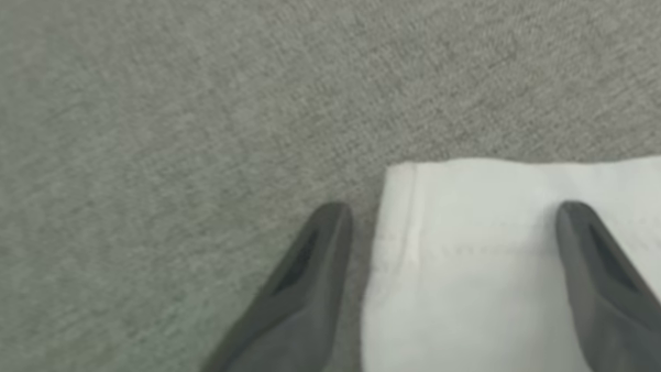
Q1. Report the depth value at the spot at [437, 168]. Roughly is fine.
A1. 11 centimeters

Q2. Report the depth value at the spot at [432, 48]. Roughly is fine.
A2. 11 centimeters

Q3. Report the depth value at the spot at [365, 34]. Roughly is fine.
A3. 12 centimeters

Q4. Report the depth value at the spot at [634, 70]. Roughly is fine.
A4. 10 centimeters

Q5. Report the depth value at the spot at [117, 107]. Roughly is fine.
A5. 13 centimeters

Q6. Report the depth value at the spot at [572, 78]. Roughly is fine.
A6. 10 centimeters

